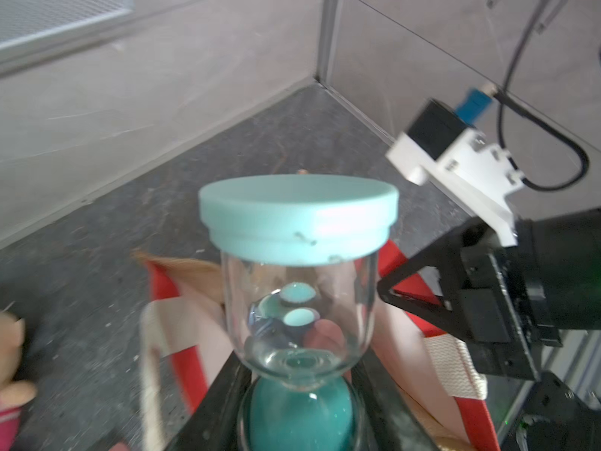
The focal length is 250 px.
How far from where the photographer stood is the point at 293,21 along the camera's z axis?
21.76 inches

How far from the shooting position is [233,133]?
1.929 ft

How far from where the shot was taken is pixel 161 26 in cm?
40.3

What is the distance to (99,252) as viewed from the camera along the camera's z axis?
44.9cm

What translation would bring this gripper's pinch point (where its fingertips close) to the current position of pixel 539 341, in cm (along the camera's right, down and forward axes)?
(13.0, 1.2, 4.1)

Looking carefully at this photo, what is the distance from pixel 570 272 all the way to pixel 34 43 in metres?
0.567

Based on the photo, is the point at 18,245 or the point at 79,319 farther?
the point at 18,245

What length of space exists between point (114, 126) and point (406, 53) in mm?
587

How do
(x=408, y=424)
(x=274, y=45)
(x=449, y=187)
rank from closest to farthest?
(x=408, y=424) → (x=449, y=187) → (x=274, y=45)

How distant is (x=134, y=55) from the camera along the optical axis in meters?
0.406

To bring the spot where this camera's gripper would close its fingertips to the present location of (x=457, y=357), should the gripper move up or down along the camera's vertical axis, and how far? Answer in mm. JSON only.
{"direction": "down", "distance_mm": 40}

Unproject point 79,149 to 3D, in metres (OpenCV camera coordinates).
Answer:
(-0.391, -0.127, 0.446)

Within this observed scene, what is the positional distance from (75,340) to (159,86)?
1.367 ft

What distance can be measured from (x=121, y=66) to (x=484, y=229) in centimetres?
53.4

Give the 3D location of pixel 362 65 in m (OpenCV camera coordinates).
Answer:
(0.152, -0.366, 0.602)

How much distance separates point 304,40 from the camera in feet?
1.983

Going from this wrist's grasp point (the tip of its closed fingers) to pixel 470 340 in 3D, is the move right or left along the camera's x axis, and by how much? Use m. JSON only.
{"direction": "right", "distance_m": 0.096}

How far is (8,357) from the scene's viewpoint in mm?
333

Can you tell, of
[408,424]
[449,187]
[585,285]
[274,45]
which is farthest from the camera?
[274,45]

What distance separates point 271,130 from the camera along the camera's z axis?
59.7 cm

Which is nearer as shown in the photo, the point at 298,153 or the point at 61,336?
the point at 61,336

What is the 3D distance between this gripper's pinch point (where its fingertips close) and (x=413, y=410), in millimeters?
193

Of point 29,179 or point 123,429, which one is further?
point 29,179

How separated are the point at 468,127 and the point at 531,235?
0.066 meters

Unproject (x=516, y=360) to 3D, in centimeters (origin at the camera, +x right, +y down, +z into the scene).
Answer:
(11.1, 6.4, 13.0)

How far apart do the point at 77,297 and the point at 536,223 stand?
576mm

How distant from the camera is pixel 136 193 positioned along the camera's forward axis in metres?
0.504
